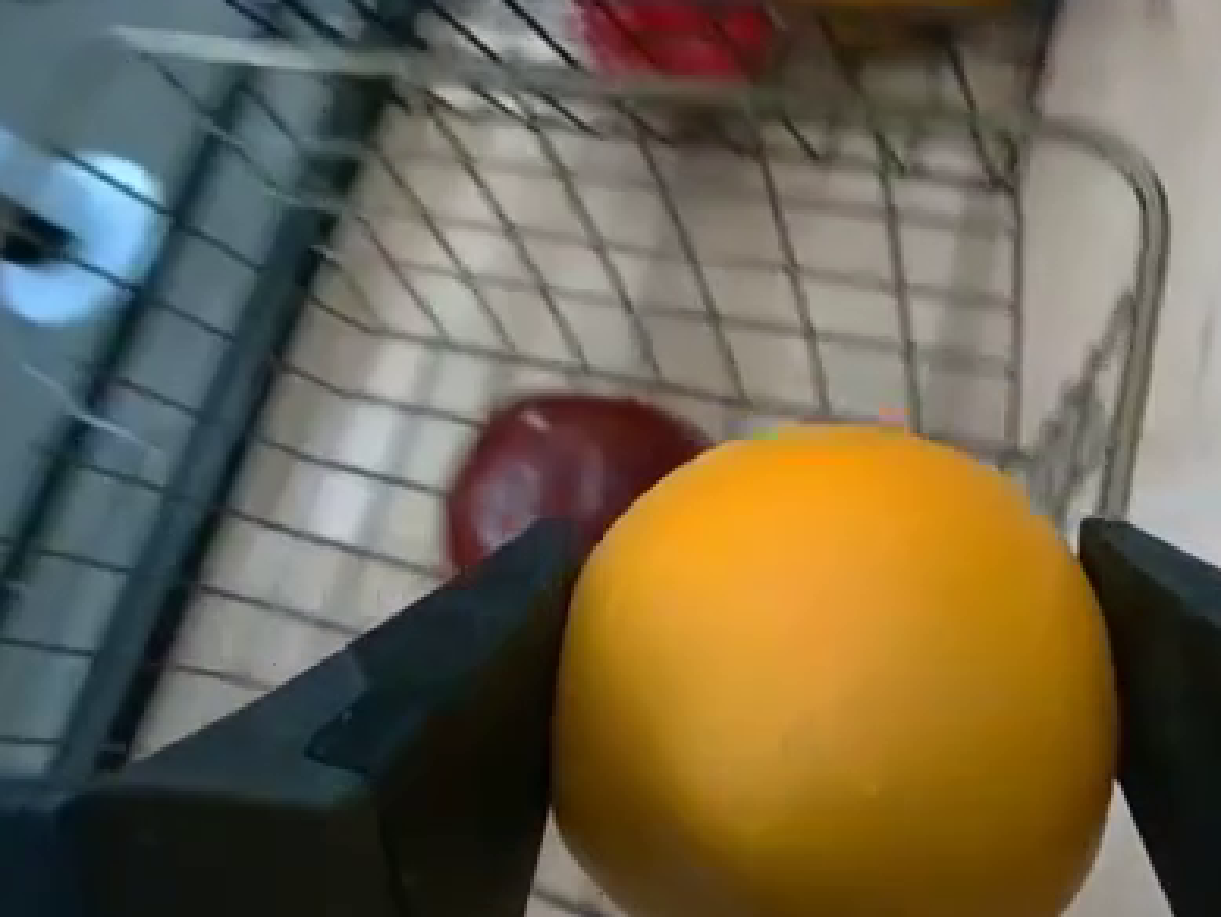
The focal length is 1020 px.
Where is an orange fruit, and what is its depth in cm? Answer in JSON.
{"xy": [836, 711], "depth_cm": 7.5}
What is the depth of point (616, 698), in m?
0.081
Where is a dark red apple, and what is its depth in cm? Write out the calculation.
Location: (572, 453)
Edges: (451, 492), (707, 441)
Size in pixels = √((707 − 451)² + (492 − 441)²) = 261 px
Actual size ≈ 6.6 cm
Distance = focal length × actual size ÷ size in pixels = 1020 × 6.6 ÷ 261 = 25.8 cm
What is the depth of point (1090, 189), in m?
0.314
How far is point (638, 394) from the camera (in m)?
0.332
